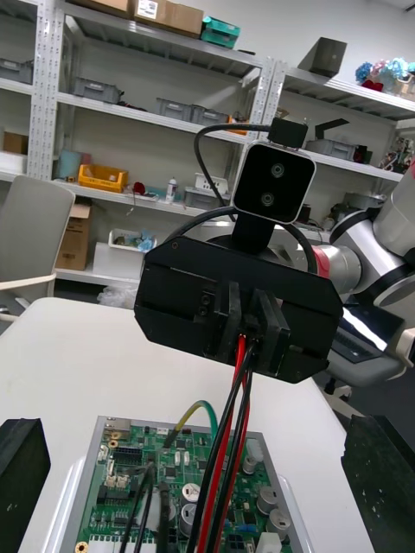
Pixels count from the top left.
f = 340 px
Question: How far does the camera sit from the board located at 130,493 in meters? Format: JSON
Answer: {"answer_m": 0.29}

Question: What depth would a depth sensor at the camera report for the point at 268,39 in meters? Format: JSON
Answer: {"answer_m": 2.35}

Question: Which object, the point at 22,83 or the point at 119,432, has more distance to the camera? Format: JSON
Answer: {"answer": "point at 22,83"}

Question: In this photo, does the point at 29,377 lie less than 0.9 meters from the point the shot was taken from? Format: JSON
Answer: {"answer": true}

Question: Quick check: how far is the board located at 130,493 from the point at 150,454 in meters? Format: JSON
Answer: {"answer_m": 0.05}

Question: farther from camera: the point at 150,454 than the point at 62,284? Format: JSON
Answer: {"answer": false}

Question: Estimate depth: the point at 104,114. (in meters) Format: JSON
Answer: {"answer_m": 2.46}

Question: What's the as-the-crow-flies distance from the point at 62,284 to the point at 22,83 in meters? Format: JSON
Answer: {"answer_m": 1.35}

